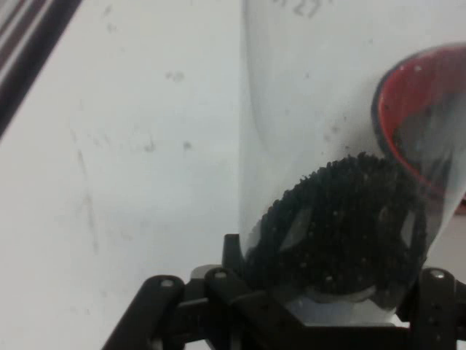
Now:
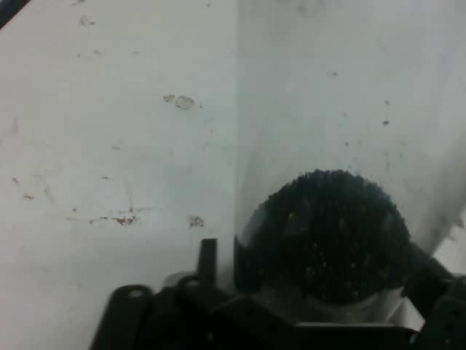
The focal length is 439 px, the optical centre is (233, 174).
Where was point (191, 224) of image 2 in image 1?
[185, 147]
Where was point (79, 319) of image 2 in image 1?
[132, 197]
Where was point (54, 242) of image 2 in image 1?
[114, 163]
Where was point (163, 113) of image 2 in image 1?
[165, 84]
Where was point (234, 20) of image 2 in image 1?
[208, 10]
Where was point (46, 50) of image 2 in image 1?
[89, 51]
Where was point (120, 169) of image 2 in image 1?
[143, 121]
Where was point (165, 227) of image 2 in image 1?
[171, 150]
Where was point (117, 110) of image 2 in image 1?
[138, 86]
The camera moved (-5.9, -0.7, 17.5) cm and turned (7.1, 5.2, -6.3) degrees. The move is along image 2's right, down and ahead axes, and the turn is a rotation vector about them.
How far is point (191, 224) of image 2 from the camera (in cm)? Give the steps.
Same point in image 1: (185, 147)
Lens distortion: small
Without the rotation = (185, 147) rotated by (-7.1, -5.2, 6.3) degrees = (145, 194)
Disparity in x = 145 − 191 = -46 px
Pixels from centre = 145 − 233 = -88 px
Depth = (focal length × move right − pixels from centre × move ahead) / disparity = (439 × (-5.9) − (-88) × 17.5) / (-46) = (-2590.1 − (-1540)) / (-46) = -1050.1 / (-46) = 22.8 cm
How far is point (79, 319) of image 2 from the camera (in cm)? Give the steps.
Same point in image 1: (132, 197)
Lens distortion: small
Without the rotation = (132, 197) rotated by (-7.1, -5.2, 6.3) degrees = (82, 239)
Disparity in y = 239 − 319 = -80 px
Pixels from centre = 239 − 174 = 65 px
Depth = (focal length × move down − pixels from centre × move ahead) / disparity = (439 × (-0.7) − 65 × 17.5) / (-80) = (-307.3 − 1137.5) / (-80) = -1444.8 / (-80) = 18.1 cm
